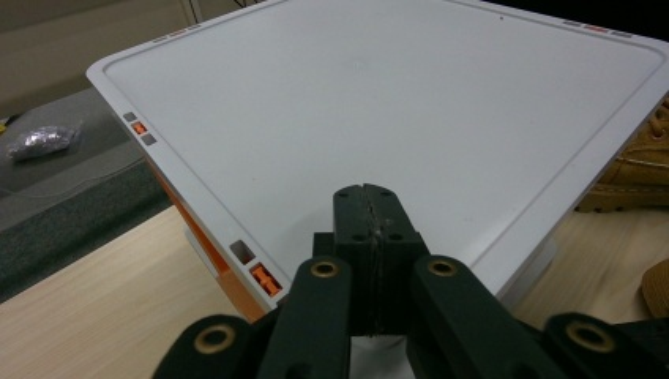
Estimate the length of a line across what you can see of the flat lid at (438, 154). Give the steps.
True size ≈ 18.5 cm
Endpoints: (149, 154), (614, 154)
Size in the image = 614 - 149 = 465 px
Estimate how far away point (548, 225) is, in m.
0.107
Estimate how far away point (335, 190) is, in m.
0.129
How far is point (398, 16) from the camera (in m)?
0.239
